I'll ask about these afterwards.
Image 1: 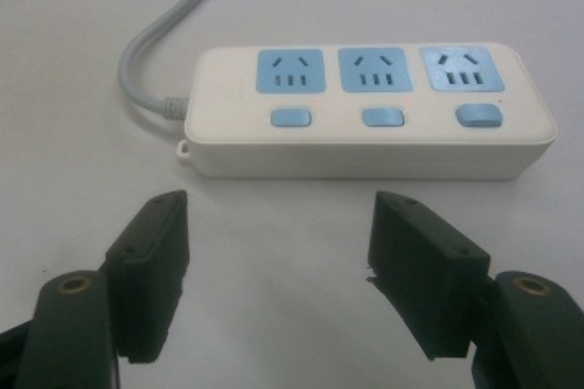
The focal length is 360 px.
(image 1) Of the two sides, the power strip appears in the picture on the right.
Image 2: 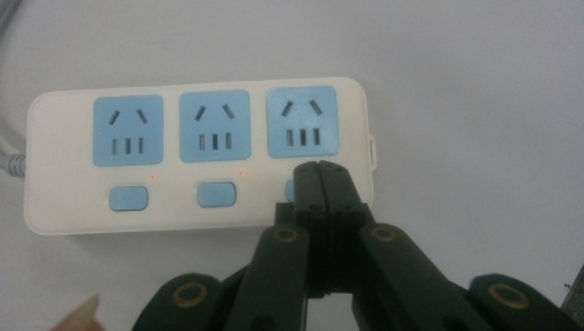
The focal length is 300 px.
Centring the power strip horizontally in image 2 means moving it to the right.
